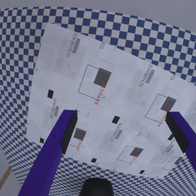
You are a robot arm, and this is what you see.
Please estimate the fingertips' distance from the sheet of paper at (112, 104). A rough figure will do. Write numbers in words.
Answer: Three inches
